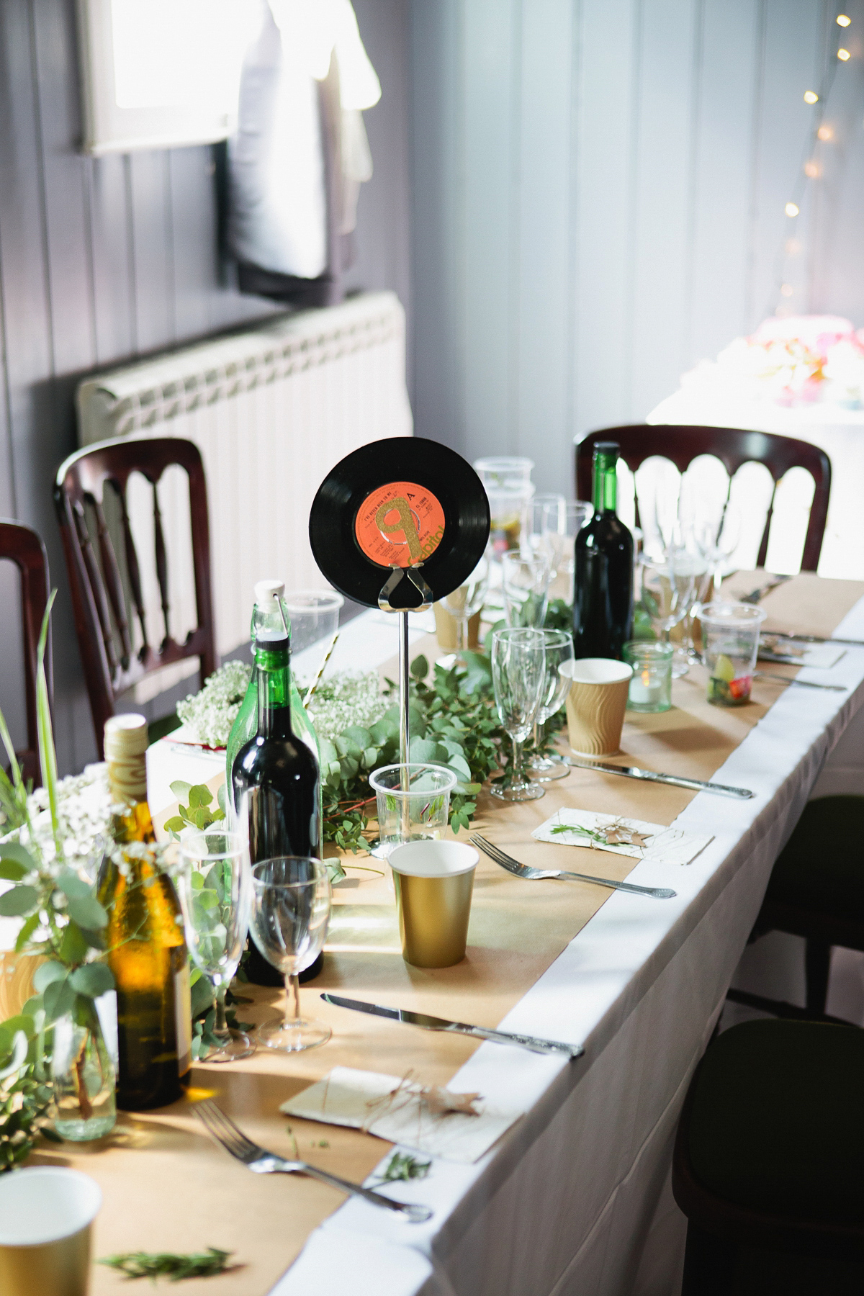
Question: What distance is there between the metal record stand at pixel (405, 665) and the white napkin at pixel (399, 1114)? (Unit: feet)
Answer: 1.7 feet

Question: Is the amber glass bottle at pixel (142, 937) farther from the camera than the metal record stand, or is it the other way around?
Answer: the metal record stand

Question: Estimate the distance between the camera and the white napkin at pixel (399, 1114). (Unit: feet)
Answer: 4.8 feet

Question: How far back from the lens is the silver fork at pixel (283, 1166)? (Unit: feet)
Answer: 4.6 feet

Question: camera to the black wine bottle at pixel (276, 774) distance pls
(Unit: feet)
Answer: 5.3 feet

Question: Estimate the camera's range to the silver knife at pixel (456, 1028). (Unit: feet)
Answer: 5.1 feet

